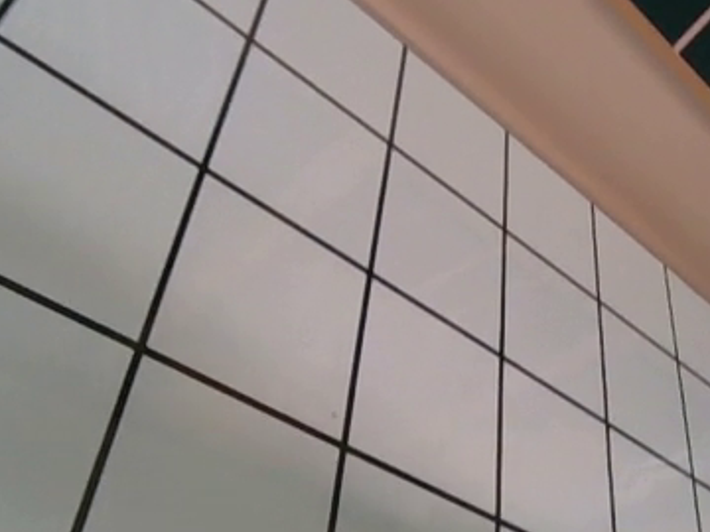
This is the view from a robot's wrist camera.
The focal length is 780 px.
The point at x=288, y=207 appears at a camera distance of 15 inches.
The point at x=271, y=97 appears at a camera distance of 16 inches.
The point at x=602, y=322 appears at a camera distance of 21 inches.
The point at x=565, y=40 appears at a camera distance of 22 inches.
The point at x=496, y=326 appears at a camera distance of 18 inches.
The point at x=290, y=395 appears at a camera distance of 13 inches.
